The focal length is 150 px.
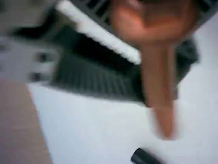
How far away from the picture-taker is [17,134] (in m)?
0.22

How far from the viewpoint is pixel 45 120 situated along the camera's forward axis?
0.25m

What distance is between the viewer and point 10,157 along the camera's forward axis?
20.8cm

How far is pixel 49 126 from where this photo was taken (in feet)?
0.82
